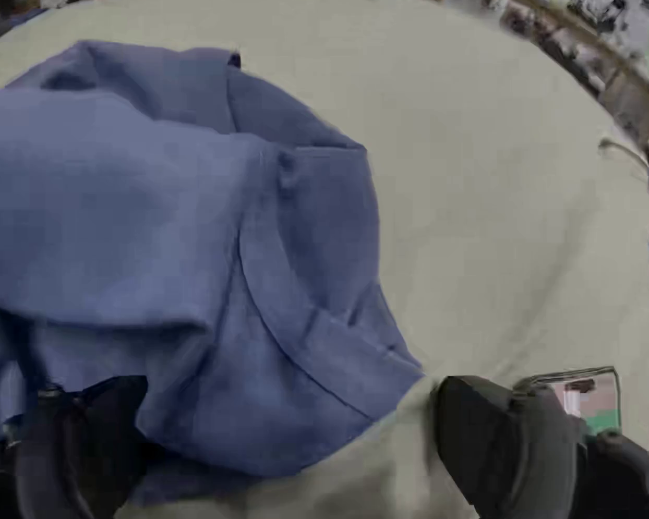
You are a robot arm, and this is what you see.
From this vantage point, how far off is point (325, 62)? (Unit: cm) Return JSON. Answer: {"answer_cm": 19.0}
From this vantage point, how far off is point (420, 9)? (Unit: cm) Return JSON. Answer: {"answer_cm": 32.5}
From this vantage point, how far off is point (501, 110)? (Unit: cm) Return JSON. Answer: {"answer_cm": 19.4}
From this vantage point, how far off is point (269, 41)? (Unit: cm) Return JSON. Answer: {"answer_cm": 20.3}
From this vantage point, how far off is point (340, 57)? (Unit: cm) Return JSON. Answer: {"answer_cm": 19.7}
